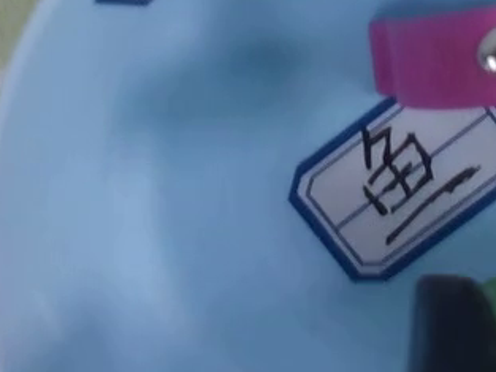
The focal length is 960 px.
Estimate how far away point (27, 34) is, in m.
0.113
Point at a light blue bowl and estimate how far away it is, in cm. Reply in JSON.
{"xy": [138, 280], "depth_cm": 15.5}
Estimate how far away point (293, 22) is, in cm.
15.7
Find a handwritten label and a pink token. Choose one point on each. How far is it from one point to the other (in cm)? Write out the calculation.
Handwritten label: at (409, 186), depth ≈ 16.1 cm
Pink token: at (471, 49), depth ≈ 12.0 cm
Offset across the image ≈ 1.9 cm
Depth offset = 16.1 − 12.0 = 4.1 cm
Straight-line distance = √(offset across the image² + depth offset²) = √(1.9² + 4.1²) = 4.5 cm
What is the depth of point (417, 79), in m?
0.128
